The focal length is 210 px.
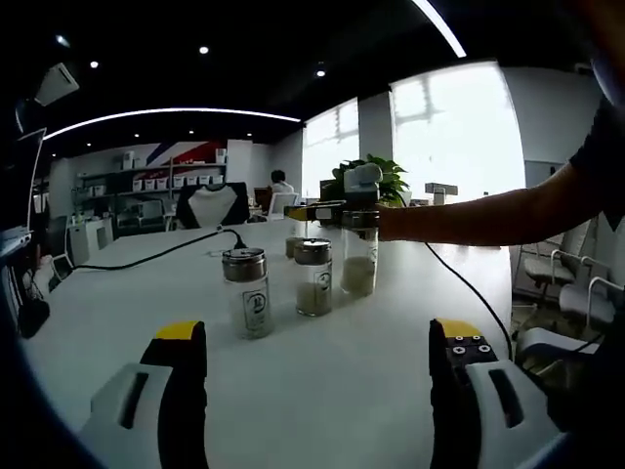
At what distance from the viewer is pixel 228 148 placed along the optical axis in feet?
14.956

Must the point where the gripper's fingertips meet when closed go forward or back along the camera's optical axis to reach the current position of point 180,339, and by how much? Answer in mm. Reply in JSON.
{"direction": "back", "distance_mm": 53}

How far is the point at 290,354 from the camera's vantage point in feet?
0.543

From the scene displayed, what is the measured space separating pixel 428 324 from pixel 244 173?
5314 mm

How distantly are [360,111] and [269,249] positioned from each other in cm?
312.7

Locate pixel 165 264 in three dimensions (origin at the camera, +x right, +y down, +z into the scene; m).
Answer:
(-0.366, 0.072, 0.386)

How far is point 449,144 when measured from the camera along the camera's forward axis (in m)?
1.877

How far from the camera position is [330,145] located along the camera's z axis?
141.90 inches

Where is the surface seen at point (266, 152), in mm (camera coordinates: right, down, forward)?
(-1449, -2212, 5184)

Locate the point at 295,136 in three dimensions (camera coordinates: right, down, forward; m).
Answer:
(-0.562, -2.305, 4.454)

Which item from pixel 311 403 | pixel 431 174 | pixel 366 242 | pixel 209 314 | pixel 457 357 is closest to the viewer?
pixel 457 357

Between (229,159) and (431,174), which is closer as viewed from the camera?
(431,174)

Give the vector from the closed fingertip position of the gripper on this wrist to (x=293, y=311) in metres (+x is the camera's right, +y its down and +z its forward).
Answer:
(-0.030, 0.047, 0.121)

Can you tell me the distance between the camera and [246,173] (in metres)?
4.871

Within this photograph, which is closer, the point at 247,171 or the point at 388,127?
the point at 388,127

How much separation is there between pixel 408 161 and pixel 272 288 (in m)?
2.626

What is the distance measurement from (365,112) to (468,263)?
10.125 feet

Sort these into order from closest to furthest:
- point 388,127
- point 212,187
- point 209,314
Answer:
point 209,314 → point 212,187 → point 388,127

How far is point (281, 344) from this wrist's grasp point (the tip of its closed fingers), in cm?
8.7

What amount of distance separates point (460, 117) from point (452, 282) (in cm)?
242.7

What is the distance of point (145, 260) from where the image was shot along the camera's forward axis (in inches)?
13.99

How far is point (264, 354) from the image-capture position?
0.532 ft

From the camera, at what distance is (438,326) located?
0.292 feet

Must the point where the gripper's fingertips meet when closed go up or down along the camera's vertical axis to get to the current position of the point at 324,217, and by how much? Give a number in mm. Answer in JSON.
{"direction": "up", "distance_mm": 82}

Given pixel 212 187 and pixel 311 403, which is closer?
pixel 311 403

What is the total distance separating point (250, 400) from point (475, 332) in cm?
15.2

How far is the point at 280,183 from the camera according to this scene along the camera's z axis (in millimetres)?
2647
